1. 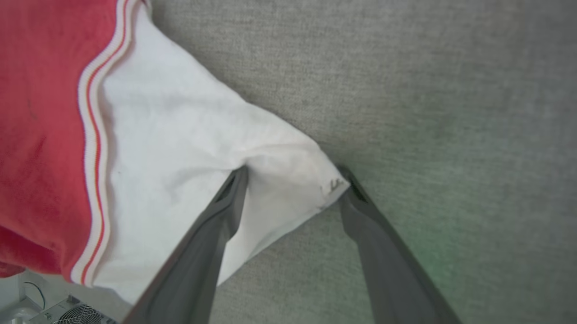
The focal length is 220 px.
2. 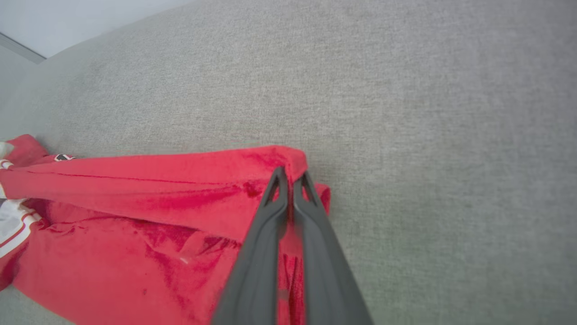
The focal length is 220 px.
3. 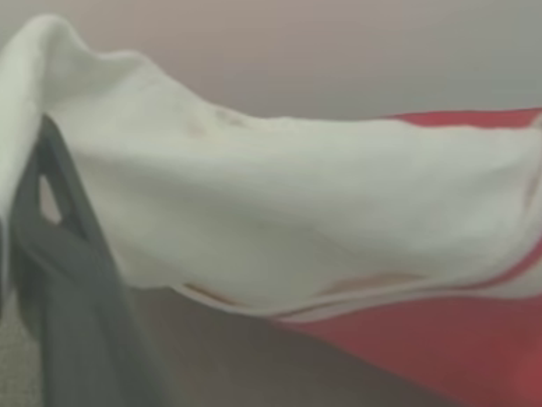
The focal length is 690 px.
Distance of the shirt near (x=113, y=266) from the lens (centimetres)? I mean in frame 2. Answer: 17.2
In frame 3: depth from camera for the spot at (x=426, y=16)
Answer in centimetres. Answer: 52.2
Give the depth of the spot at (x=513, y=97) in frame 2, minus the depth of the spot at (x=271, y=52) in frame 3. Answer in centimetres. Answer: -38.2
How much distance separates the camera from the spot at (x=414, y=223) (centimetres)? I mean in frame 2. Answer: 12.6
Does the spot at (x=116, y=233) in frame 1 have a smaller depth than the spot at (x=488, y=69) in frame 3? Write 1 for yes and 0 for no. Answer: 1
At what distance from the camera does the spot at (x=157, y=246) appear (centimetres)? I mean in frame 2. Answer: 16.6
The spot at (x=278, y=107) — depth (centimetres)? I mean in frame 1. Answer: 9.3
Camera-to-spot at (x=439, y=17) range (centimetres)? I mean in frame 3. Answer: 52.6
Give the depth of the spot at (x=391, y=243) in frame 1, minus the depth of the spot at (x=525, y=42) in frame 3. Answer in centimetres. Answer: -49.4
